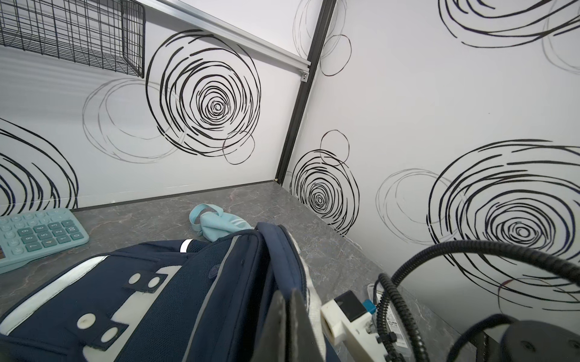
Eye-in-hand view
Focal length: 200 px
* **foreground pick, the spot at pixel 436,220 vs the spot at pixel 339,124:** spot at pixel 436,220
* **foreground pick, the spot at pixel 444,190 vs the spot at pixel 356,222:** spot at pixel 444,190
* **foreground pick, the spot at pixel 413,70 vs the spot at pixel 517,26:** spot at pixel 517,26
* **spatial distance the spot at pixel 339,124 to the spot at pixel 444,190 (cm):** 35
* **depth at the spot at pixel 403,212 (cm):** 57
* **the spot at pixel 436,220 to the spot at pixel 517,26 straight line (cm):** 40
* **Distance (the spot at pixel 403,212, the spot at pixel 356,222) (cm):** 15
